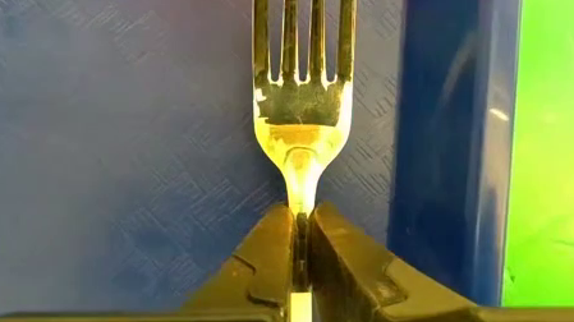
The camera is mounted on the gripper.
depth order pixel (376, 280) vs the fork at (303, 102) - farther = fork at (303, 102)
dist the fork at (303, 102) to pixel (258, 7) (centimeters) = 2.8
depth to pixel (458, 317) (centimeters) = 4.0
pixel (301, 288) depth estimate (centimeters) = 10.1
